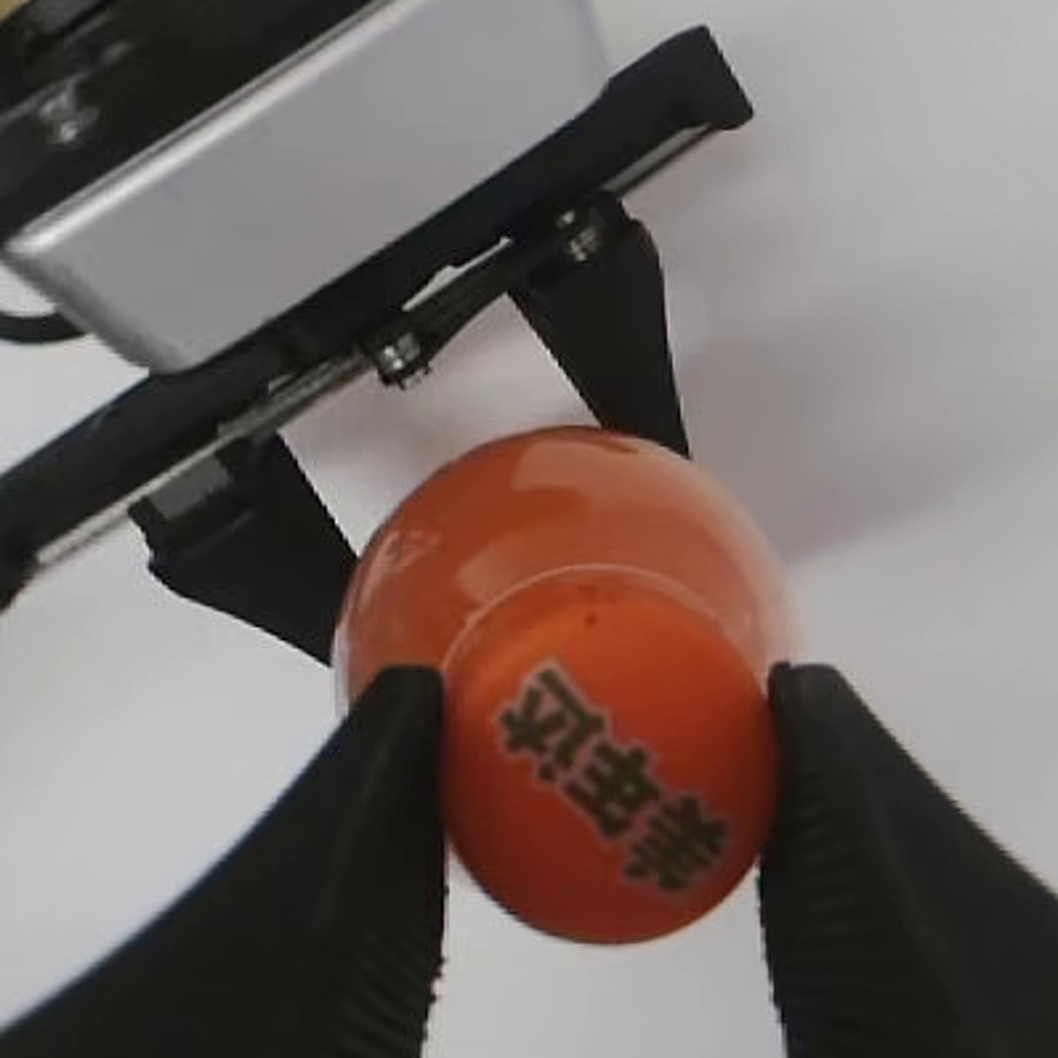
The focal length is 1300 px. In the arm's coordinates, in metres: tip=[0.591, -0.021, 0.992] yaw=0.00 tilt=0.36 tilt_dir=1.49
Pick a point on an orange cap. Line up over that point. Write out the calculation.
Orange cap: at (604, 782)
Going straight down, the gripper lands at: (610, 770)
Gap right in the image ≈ -0.001 m
Gap up in the image ≈ 0.003 m
Image right, in the arm's axes = (cos(yaw), sin(yaw)) = (cos(0.00), sin(0.00)) = (1.000, 0.000)
Image up, in the arm's axes = (-sin(yaw), cos(yaw)) = (0.000, 1.000)
Move = gap right × image right + gap up × image up = -0.001 × (1.000, 0.000) + 0.003 × (0.000, 1.000) = (-0.001, 0.003) m
Target = tip + move = (0.591, -0.021) + (-0.001, 0.003) = (0.590, -0.018) m
Length of the move = √((-0.001)² + 0.003²) = 0.003 m
Lined up before moving (within 0.02 m)? 0.003 < 0.02, so yes
